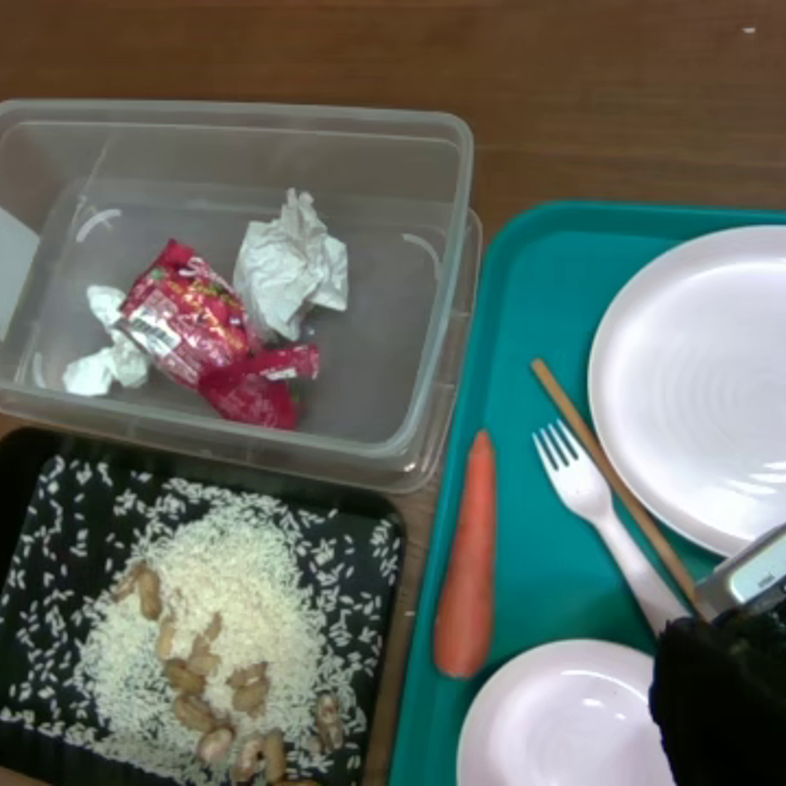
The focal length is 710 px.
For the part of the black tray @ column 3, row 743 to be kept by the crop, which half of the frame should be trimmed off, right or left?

right

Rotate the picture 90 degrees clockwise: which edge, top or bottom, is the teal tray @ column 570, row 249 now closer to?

bottom

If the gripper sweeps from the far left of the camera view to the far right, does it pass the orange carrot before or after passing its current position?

after

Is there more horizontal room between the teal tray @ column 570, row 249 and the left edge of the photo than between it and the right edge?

yes

